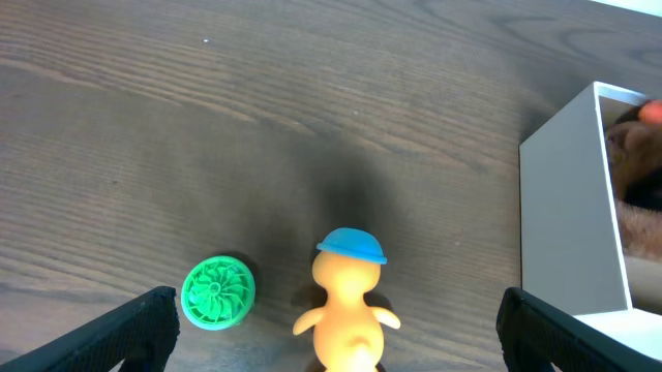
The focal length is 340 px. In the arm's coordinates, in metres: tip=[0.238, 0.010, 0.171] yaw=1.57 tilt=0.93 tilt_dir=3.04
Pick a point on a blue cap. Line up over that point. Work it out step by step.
Blue cap: pixel (348, 242)
Spot straight below the gripper: (300, 335)
Error right in the image ~ 0.031 m
Error up in the image ~ 0.062 m
Image right, in the arm's axes = (cos(yaw), sin(yaw)) = (cos(1.57), sin(1.57)) = (0.001, 1.000)
Image up, in the arm's axes = (-sin(yaw), cos(yaw)) = (-1.000, 0.001)
Move = error right * image right + error up * image up = 0.031 * (0.001, 1.000) + 0.062 * (-1.000, 0.001) = (-0.062, 0.031) m
Target = tip + move = (0.238, 0.010) + (-0.062, 0.031) = (0.176, 0.041) m
Length of the move = sqrt((-0.062)**2 + 0.031**2) = 0.069 m
Lined up to begin with (within 0.02 m)? 0.069 >= 0.02, so no
